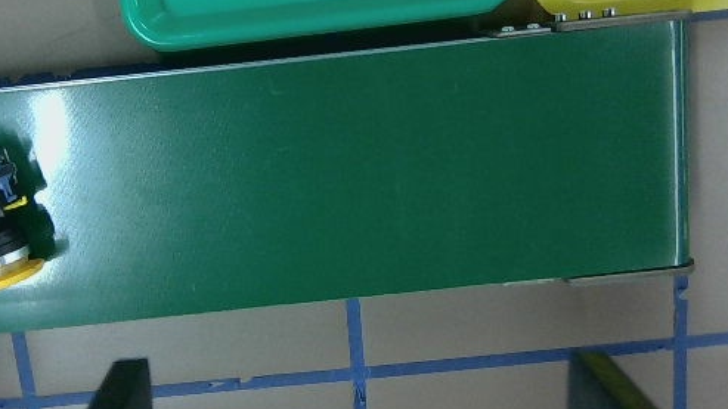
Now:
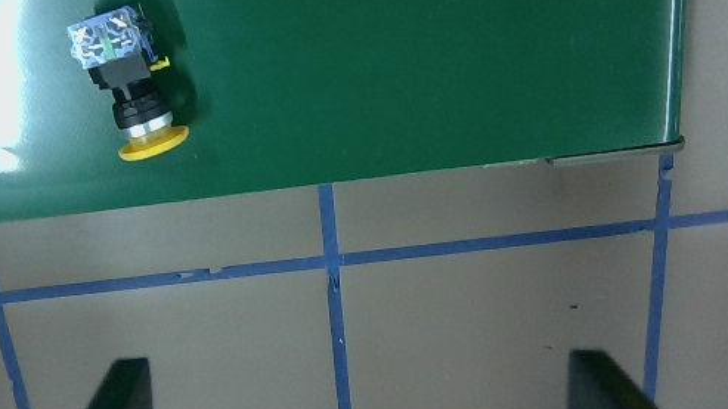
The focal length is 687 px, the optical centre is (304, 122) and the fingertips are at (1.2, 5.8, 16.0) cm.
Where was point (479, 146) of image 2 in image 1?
[490, 267]
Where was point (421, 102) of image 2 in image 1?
[439, 225]
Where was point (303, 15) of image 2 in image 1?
[325, 144]
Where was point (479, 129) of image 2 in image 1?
[495, 250]
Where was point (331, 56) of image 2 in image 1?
[352, 182]
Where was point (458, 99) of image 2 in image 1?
[473, 222]
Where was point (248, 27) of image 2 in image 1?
[273, 154]
